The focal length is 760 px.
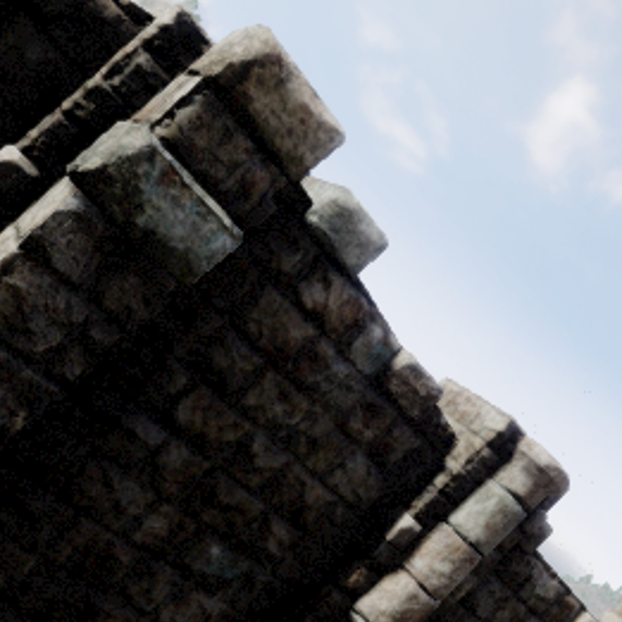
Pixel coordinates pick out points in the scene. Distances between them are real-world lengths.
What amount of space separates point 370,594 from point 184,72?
15.1 ft

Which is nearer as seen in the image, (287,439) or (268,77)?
(268,77)

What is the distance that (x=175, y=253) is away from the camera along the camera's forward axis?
477cm

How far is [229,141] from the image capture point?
4906 millimetres

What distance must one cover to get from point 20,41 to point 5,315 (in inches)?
72.8

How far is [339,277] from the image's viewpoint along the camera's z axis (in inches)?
256

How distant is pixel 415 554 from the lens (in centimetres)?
697

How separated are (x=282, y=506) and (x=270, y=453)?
1.77 feet

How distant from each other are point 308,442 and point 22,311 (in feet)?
9.39

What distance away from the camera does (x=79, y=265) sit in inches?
185

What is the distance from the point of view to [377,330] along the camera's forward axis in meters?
6.71

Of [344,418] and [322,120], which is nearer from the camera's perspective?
[322,120]

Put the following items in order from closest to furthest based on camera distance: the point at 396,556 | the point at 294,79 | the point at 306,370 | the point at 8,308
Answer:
the point at 8,308 < the point at 294,79 < the point at 306,370 < the point at 396,556

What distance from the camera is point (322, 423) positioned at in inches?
265

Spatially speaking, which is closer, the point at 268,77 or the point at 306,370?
the point at 268,77

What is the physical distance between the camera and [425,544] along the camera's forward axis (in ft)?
22.9

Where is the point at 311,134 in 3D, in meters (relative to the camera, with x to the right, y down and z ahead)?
(0.04, -1.02, 5.00)

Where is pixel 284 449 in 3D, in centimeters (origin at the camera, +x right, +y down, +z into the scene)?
(-21, 124, 665)

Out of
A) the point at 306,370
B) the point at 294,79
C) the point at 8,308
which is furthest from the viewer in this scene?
the point at 306,370

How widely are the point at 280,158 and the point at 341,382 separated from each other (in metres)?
2.36

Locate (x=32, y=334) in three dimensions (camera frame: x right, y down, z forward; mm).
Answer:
(-1541, 189, 4653)

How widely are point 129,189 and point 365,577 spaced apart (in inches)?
165

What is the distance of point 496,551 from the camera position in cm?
742
